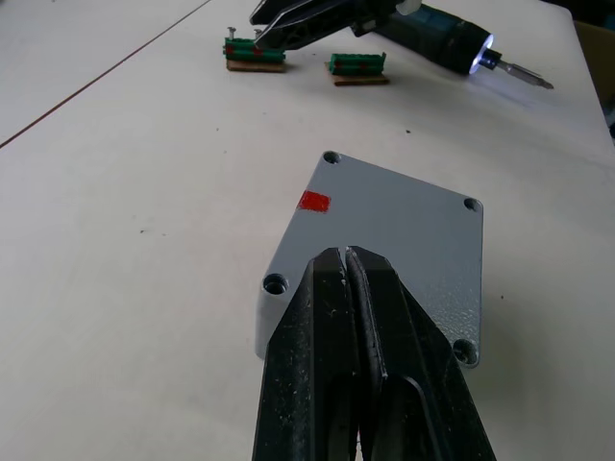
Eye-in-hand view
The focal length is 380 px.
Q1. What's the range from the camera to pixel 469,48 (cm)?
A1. 31.7 centimeters

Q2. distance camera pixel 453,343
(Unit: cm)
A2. 11.4 centimeters

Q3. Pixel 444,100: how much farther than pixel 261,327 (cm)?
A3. 18.1 centimeters

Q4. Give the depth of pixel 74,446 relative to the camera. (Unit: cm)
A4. 13.0 centimeters

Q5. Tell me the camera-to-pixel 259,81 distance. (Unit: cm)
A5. 28.5 centimeters

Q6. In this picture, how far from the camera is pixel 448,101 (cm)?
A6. 31.1 centimeters

